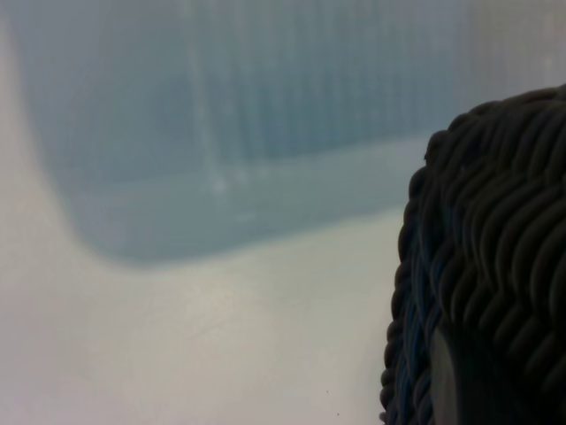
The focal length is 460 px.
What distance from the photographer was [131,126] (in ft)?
0.781

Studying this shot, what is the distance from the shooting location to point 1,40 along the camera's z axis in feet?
0.664

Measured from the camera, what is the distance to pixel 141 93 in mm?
235

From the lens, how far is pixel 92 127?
22.9 centimetres

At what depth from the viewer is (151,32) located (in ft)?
0.756

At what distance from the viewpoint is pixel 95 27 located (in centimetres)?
21.7

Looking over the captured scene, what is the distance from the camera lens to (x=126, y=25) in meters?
0.221

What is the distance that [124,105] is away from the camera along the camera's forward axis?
0.766ft

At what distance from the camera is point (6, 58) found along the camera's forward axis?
8.09 inches
